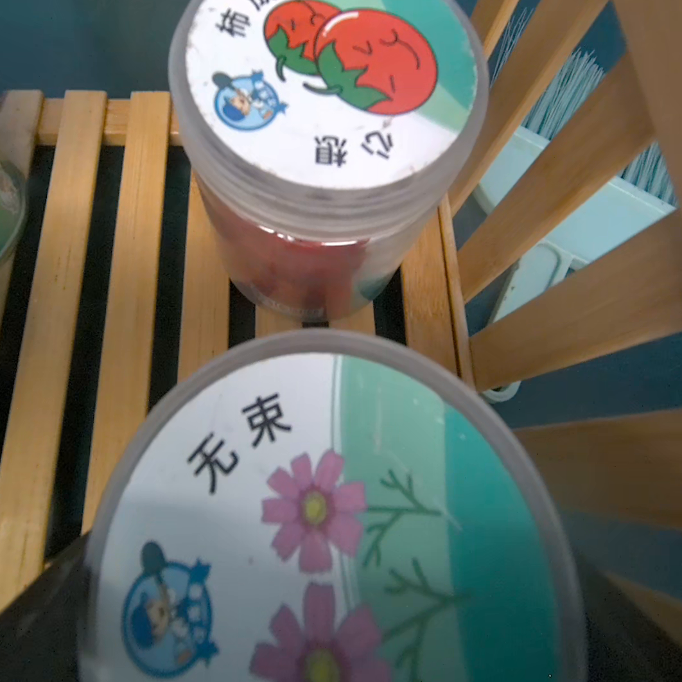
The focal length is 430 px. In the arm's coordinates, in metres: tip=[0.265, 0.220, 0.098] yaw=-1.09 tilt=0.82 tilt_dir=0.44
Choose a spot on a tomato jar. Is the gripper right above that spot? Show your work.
Tomato jar: pixel (327, 75)
Spot straight below the gripper: (302, 558)
Offset right in the picture ≈ 0.005 m
Offset up in the picture ≈ 0.106 m
Picture right, in the arm's axes = (cos(yaw), sin(yaw)) = (cos(-1.09), sin(-1.09)) = (0.462, -0.887)
Picture up, in the arm's axes = (-sin(yaw), cos(yaw)) = (0.887, 0.462)
Move = offset right × picture right + offset up × picture up = 0.005 × (0.462, -0.887) + 0.106 × (0.887, 0.462) = (0.096, 0.045) m
New position = tip + move = (0.265, 0.220) + (0.096, 0.045) = (0.361, 0.265) m
Distance to move = √(0.096² + 0.045²) = 0.106 m
Lined up (within 0.02 m)? 0.106 ≥ 0.02, so no
